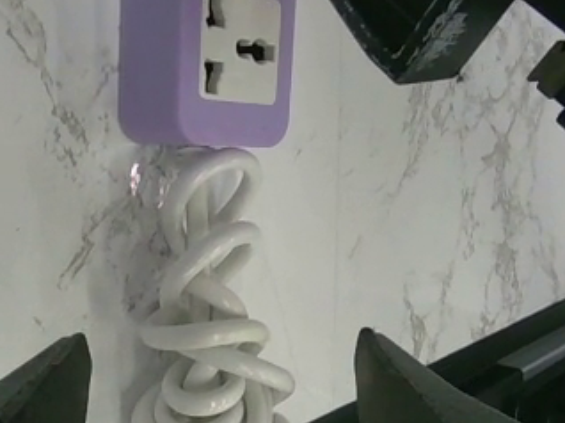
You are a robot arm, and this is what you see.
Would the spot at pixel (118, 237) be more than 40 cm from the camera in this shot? Nope.
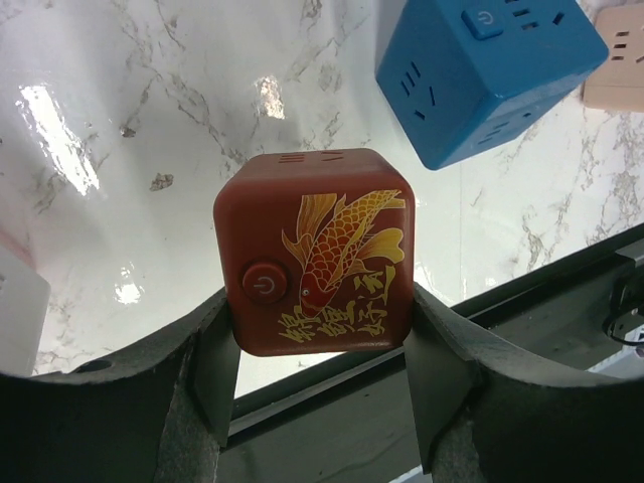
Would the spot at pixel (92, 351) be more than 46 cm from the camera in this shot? Nope.
